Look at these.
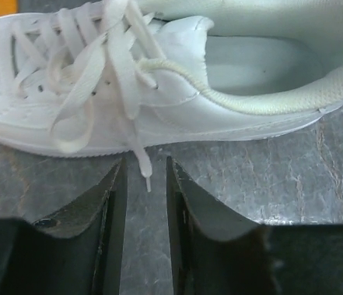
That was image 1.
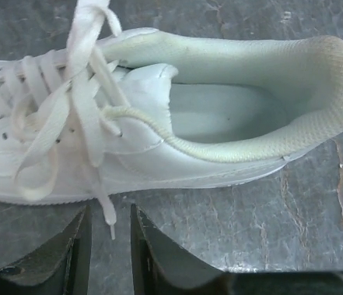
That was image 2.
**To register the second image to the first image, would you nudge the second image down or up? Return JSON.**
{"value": "up"}

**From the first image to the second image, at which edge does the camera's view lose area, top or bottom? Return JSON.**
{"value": "bottom"}

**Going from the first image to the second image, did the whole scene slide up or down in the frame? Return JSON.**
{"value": "down"}

